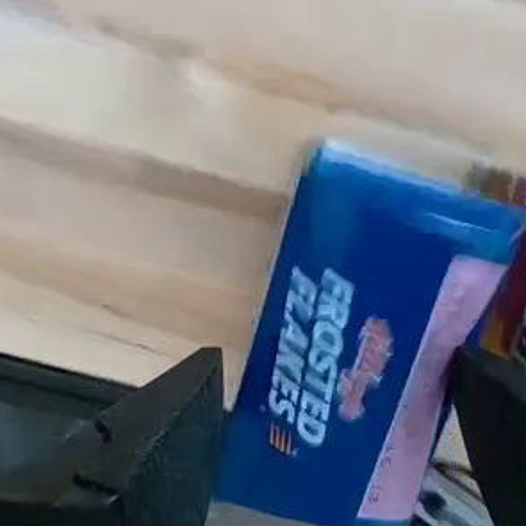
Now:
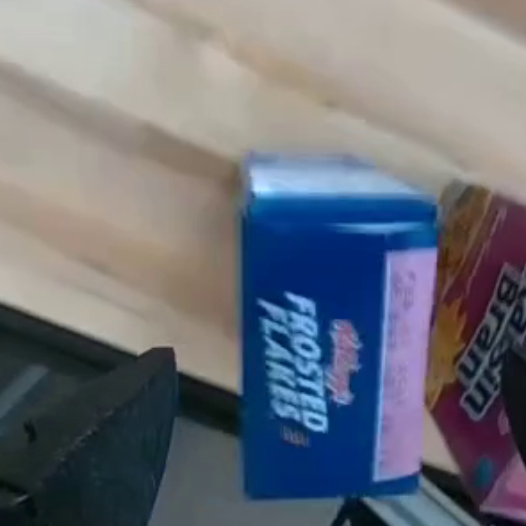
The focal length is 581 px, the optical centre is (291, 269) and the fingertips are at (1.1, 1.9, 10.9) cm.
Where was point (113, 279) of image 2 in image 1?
[128, 320]
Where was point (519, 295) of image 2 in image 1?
out of view
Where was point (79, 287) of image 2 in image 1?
[96, 333]
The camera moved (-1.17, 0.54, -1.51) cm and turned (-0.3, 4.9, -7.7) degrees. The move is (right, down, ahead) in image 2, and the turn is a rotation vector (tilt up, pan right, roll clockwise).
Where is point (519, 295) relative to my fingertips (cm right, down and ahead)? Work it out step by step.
In image 1: out of view, so can't triangulate
Depth by eye ≈ 15.8 cm
Right of the camera = (x - centre x) · depth / focal length = (519 - 291) · 15.8 / 581 = 6.2 cm
Down from the camera = (y - centre y) · depth / focal length = (295 - 269) · 15.8 / 581 = 0.7 cm
Offset = (right, down, depth) - fingertips = (6.2, 0.7, 15.8) - (1.1, 1.9, 10.9) = (5.1, -1.2, 4.9) cm
Between the fingers? no
